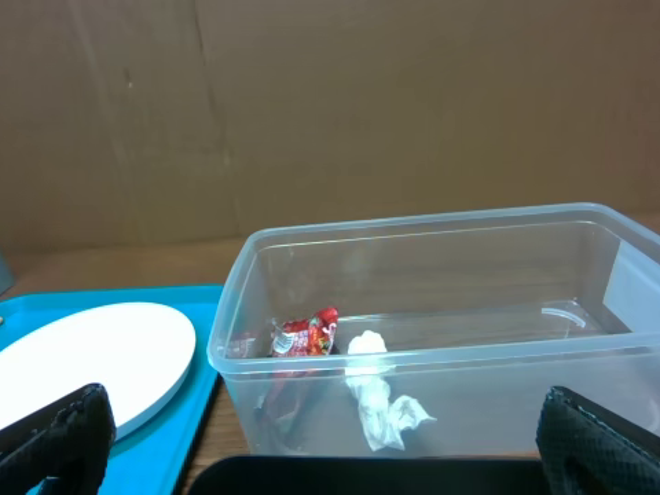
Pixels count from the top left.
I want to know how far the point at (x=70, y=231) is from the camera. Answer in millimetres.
About 650 millimetres.
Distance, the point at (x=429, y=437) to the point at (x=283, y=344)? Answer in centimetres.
About 14.8 centimetres.
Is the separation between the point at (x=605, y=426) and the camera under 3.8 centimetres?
Nope.
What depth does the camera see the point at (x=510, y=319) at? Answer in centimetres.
About 42.4 centimetres.
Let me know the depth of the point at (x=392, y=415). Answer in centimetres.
About 27.9 centimetres.
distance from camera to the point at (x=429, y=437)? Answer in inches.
About 11.3 inches.
